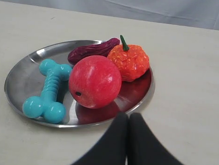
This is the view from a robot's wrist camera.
Checking: how far is the turquoise bone @ 49,92 from the silver plate @ 19,78? Use a full sentence.
The segment joining the turquoise bone @ 49,92 and the silver plate @ 19,78 has a length of 9.7 centimeters.
Give the depth of the surface at 157,149 relative to the camera. Use a full sentence.
The z-distance from the camera to the surface at 157,149 is 8.2 centimeters.
In this picture, how far from the camera is the turquoise bone @ 49,92? Use a full sentence.
By my estimate, the turquoise bone @ 49,92 is 36.7 centimeters from the camera.
The silver plate @ 19,78 is how far from the camera? Use a full sentence.
The silver plate @ 19,78 lies at roughly 43.1 centimeters from the camera.
